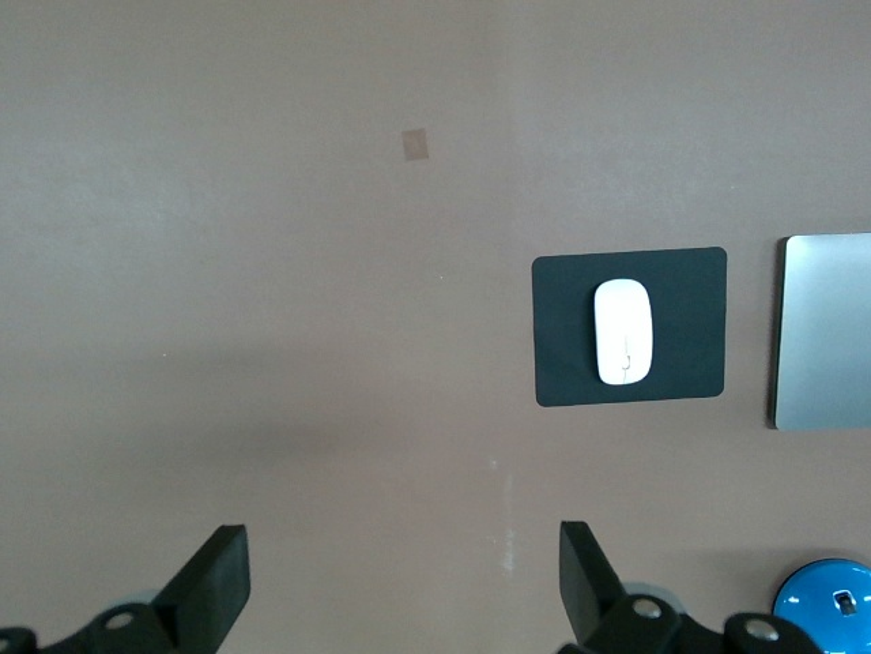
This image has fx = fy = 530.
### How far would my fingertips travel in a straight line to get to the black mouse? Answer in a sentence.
I can't see the black mouse here.

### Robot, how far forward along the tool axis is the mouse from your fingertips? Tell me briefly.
38.8 cm or so.

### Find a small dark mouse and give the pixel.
I can't see the small dark mouse here.

